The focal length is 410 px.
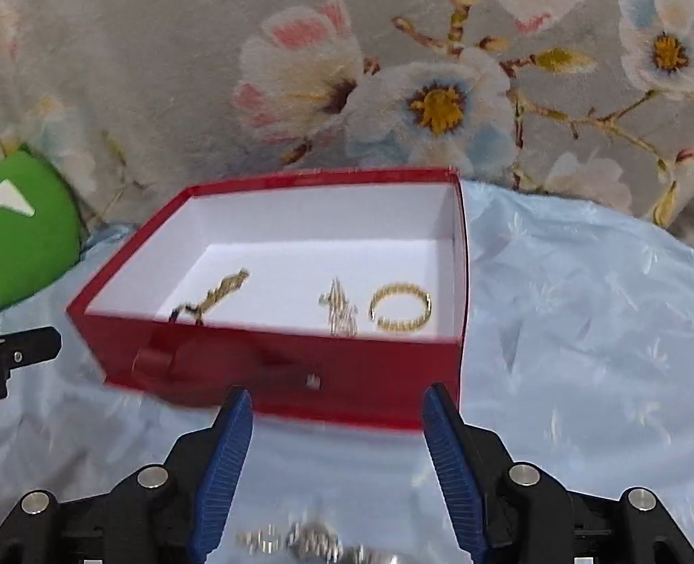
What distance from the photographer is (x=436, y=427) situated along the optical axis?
10.6cm

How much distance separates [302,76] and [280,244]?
0.693ft

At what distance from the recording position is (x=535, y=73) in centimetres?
40.4

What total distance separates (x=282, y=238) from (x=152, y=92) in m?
0.284

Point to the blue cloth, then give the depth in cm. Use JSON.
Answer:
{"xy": [638, 380], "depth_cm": 28.7}

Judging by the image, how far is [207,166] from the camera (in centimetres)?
57.4

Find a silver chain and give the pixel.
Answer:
(336,554)

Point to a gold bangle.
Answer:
(401, 307)

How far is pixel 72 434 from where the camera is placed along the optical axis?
291 millimetres

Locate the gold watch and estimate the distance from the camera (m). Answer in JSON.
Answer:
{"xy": [225, 289], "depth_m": 0.446}

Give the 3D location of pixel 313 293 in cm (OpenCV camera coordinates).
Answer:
(-3.4, 1.2, 42.1)

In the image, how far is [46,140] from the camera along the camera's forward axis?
0.542 m

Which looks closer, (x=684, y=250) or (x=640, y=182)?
(x=684, y=250)

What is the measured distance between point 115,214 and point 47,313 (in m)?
0.238

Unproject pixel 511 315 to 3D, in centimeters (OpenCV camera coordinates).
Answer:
(15.8, 3.1, 37.9)

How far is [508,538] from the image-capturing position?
6.2cm

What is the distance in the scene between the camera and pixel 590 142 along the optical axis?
437mm

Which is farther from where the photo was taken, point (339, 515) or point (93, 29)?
point (93, 29)

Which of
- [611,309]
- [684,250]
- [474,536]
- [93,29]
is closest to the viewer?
[474,536]

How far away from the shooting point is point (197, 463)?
82 millimetres

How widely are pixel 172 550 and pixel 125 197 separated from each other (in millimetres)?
674

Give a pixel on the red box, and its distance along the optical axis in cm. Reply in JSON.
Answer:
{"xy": [282, 373], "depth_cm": 26.7}
